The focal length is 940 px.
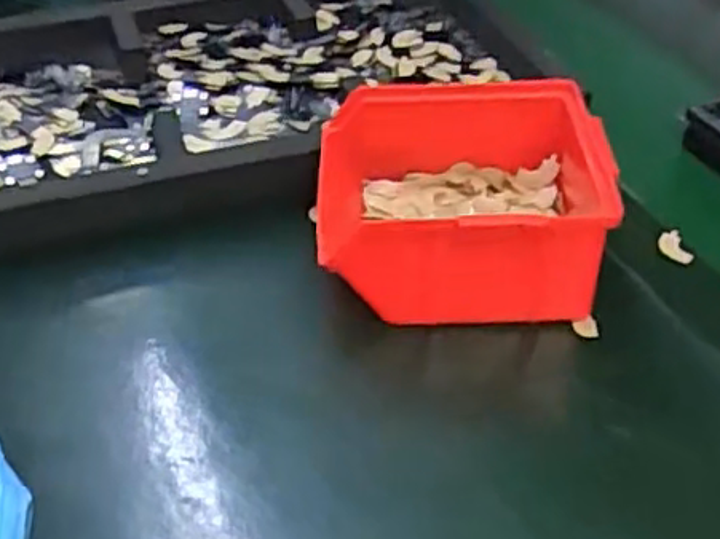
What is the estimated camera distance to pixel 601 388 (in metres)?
0.416

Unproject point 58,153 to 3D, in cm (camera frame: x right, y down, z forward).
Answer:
(-17.4, -6.7, 54.6)

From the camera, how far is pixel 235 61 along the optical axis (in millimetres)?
608

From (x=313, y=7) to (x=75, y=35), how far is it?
6.38 inches

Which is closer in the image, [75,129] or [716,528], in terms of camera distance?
[716,528]

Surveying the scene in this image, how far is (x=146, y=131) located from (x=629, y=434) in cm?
32.4

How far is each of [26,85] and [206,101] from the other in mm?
120

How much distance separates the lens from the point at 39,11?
2.143 ft

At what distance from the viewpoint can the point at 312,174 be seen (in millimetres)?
510

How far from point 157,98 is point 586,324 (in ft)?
1.003

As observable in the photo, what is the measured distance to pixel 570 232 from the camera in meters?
0.398

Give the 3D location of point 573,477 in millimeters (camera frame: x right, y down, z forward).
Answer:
(87, 85, 383)

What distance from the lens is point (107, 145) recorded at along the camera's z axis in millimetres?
548

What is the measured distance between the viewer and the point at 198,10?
649 mm

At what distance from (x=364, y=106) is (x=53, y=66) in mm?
239

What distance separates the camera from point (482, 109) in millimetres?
492

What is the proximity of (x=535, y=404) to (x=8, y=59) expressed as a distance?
16.30 inches

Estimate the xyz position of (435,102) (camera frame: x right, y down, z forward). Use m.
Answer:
(0.039, -0.087, 0.491)

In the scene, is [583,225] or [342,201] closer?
[583,225]

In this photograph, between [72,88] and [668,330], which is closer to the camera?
[668,330]

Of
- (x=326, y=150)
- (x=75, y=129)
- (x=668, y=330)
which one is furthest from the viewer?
(x=75, y=129)

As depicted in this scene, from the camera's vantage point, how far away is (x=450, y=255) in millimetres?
408

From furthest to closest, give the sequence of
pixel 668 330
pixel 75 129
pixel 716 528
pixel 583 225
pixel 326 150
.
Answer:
1. pixel 75 129
2. pixel 326 150
3. pixel 668 330
4. pixel 583 225
5. pixel 716 528
